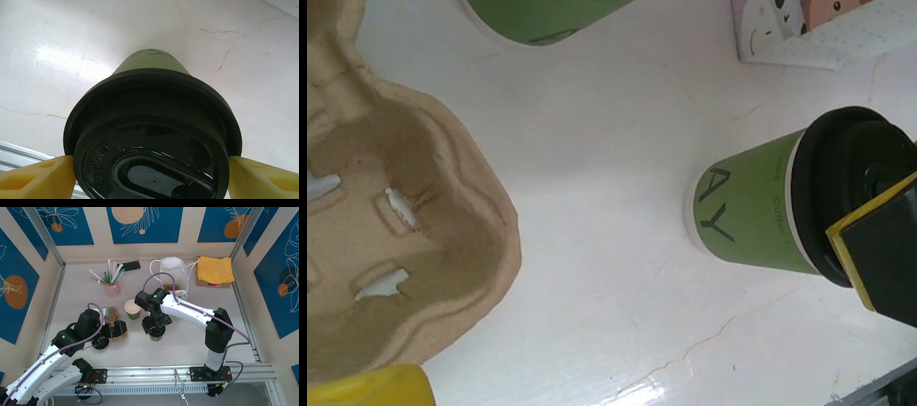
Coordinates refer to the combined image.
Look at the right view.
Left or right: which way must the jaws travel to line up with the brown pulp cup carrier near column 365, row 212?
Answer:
left
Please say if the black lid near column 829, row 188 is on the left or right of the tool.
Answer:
right
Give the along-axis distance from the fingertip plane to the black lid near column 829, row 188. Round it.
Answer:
5 inches
